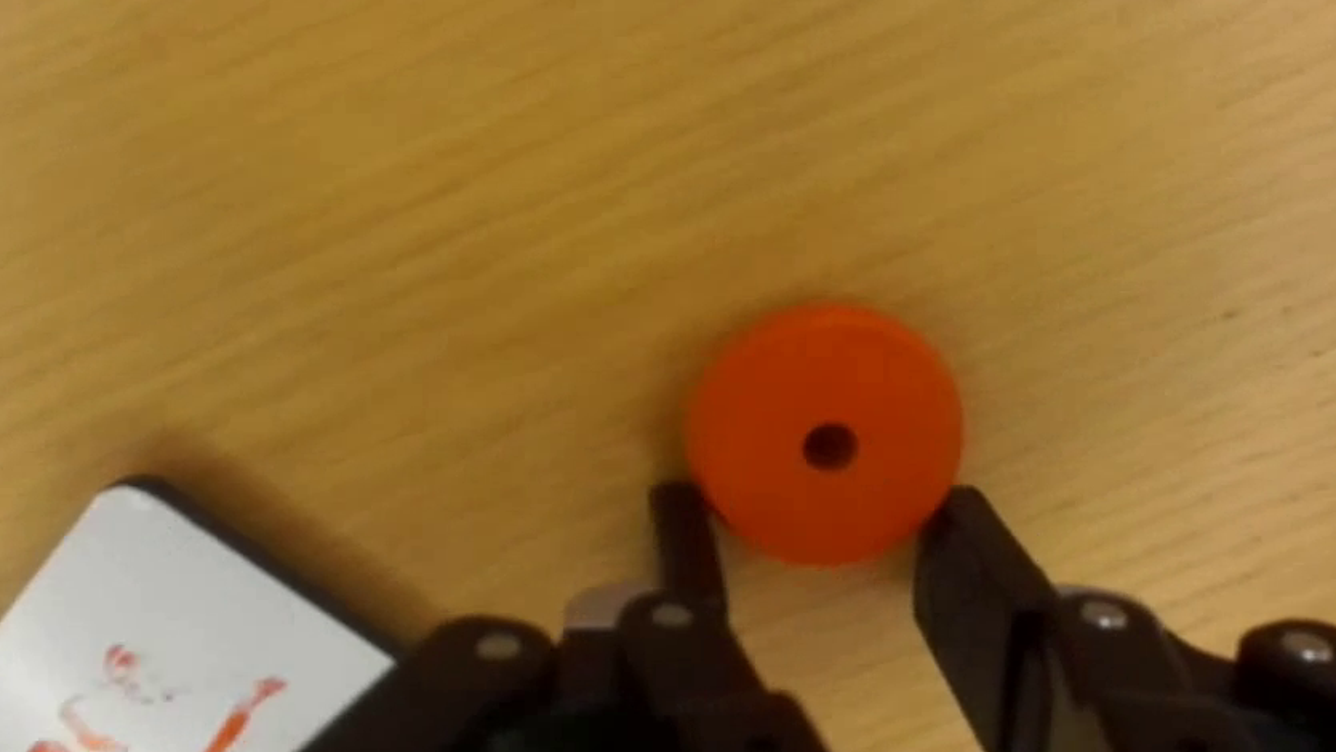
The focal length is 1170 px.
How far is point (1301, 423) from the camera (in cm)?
17.3
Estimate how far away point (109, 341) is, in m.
0.16
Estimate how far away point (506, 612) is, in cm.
17.5
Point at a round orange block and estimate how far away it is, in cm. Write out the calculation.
Position in the image: (826, 408)
Edges: (739, 535), (912, 331)
Span in pixels = √((912 − 739)² + (535 − 331)²) = 267 px
Physical span ≈ 3.6 cm
Depth = focal length × physical span / span in pixels = 1170 × 3.6 / 267 = 15.8 cm
